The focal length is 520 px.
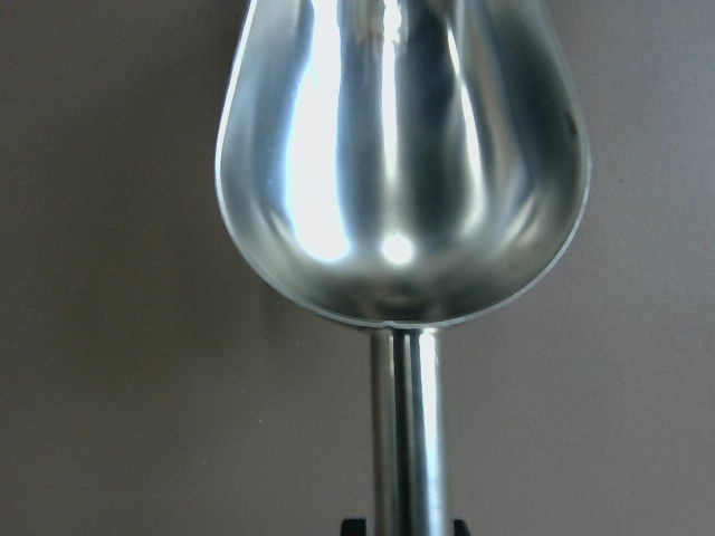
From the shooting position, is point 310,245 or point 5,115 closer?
point 310,245

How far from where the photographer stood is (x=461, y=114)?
0.488ft

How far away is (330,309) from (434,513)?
5.1 cm

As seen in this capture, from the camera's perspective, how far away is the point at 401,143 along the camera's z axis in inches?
5.71

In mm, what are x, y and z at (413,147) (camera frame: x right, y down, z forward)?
(15, -33, 145)

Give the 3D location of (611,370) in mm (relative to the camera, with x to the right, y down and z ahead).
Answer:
(105, 43, 214)

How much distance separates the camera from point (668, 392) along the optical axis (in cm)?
21.4

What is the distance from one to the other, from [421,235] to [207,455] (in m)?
0.137

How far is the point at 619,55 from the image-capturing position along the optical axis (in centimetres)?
21.0

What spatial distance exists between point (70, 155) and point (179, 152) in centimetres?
4.3

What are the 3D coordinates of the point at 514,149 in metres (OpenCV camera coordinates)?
(0.045, -0.034, 0.148)

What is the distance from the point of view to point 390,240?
0.138 m

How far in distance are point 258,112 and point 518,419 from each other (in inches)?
6.24

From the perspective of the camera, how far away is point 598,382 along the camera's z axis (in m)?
0.214

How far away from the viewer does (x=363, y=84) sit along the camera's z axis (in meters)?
0.147

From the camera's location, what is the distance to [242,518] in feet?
0.697

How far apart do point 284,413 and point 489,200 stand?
124 mm

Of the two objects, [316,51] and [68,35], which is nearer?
[316,51]

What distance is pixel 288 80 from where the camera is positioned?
144 mm

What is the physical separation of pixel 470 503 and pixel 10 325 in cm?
20.2
